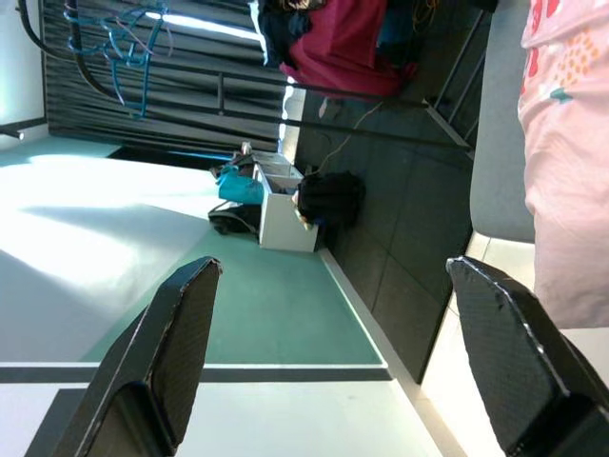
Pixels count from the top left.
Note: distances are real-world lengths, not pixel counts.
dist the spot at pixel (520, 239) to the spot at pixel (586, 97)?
The segment joining the spot at pixel (520, 239) and the spot at pixel (586, 97) has a length of 0.363 m.
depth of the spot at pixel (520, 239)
The spot at pixel (520, 239) lies at roughly 0.725 m from the camera.
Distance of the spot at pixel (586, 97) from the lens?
The distance between the lens and the spot at pixel (586, 97) is 0.415 m.
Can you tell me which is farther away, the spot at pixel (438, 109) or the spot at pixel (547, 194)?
Of the spot at pixel (438, 109) and the spot at pixel (547, 194), the more distant from the viewpoint is the spot at pixel (438, 109).
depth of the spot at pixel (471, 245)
In camera coordinates, the spot at pixel (471, 245) has a depth of 1.325 m.
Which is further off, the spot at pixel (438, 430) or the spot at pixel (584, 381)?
Comparing the spot at pixel (584, 381) and the spot at pixel (438, 430), the more distant object is the spot at pixel (438, 430).
